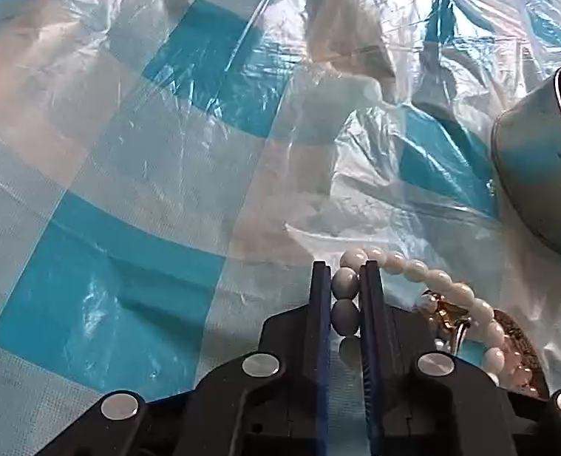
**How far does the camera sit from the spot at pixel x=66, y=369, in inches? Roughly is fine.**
It's roughly 4 in from the lens.

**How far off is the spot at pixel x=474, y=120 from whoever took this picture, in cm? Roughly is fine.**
Somewhere near 22 cm.

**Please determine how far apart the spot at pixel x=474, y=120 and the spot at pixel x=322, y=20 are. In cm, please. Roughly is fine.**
About 10 cm.

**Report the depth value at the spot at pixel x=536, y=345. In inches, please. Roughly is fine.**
Estimated at 7 in.

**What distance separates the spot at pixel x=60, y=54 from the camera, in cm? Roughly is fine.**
Its depth is about 14 cm.

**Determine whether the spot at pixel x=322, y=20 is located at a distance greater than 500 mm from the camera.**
No.

